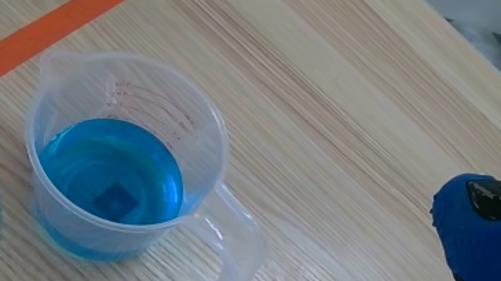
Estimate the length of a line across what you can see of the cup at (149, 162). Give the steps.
True span ≈ 10.3 cm
Edge pixels: (104, 260), (188, 80)
Span in pixels = sqrt((188 - 104)^2 + (260 - 80)^2) = 199 px
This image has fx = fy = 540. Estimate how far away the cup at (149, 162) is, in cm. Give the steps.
Distance from the camera = focal length * true span / span in pixels = 540 * 10.3 / 199 = 27.9 cm
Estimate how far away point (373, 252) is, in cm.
38.9
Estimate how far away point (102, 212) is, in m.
0.306
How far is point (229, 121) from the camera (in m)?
0.382
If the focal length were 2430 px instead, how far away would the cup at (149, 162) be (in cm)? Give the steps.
Distance from the camera = focal length * true span / span in pixels = 2430 * 10.3 / 199 = 125.8 cm
